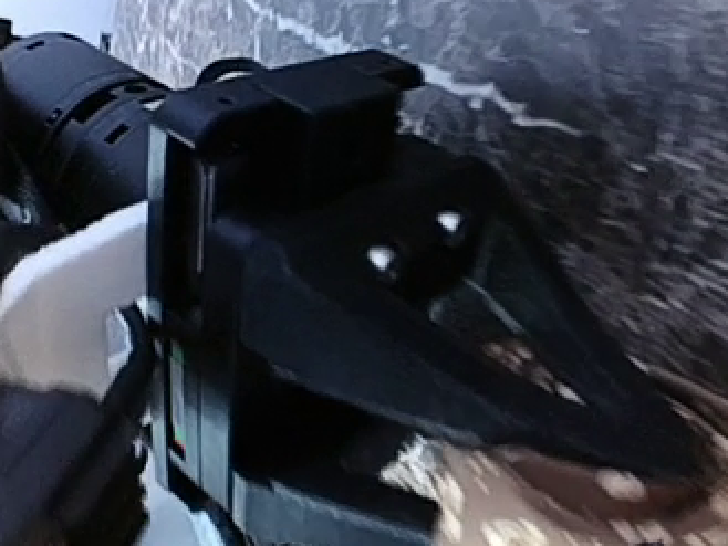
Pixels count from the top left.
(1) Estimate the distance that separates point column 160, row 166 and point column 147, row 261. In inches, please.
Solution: ~0.9in
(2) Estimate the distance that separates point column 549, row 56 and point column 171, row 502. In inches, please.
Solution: ~18.3in
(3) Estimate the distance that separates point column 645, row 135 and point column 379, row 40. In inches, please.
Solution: ~4.3in
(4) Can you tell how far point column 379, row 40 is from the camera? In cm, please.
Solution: 22.2cm.
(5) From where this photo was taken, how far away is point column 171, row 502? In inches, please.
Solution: I'd say 20.8in.
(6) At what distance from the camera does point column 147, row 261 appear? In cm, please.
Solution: Around 13.9cm.
